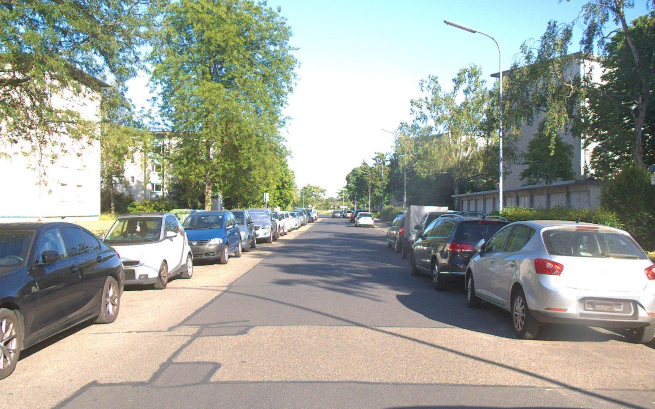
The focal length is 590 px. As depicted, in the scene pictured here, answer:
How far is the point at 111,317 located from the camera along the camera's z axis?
27.3ft

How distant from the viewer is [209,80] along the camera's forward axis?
5454cm

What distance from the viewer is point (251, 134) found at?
5387 centimetres

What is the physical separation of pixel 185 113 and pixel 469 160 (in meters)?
25.8

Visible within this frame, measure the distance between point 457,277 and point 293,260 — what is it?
25.1 ft

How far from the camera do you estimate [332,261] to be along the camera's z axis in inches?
699

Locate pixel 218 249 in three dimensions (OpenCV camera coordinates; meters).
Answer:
(-3.22, 1.26, 17.40)

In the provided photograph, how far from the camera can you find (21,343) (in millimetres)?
5837

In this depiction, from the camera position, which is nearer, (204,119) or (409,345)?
(409,345)

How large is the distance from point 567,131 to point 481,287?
1533 centimetres

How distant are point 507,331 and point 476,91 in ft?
184

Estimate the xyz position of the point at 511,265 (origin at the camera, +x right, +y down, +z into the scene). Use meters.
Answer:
(2.49, 0.79, 7.97)

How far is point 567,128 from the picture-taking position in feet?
73.7

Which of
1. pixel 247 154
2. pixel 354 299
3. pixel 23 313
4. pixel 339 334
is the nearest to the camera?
pixel 23 313

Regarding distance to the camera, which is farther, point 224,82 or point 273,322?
point 224,82

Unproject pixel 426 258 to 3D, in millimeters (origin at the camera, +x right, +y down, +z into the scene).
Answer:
(2235, 1166, 13223)

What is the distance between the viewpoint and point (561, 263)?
6943mm

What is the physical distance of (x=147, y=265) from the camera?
12.0 metres

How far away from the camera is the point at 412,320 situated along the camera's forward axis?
27.2ft

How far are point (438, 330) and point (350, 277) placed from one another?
19.8 ft

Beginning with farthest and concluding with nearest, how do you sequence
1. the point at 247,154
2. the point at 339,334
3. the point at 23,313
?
the point at 247,154, the point at 339,334, the point at 23,313

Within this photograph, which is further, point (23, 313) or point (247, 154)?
point (247, 154)

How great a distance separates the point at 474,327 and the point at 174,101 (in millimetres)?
49500
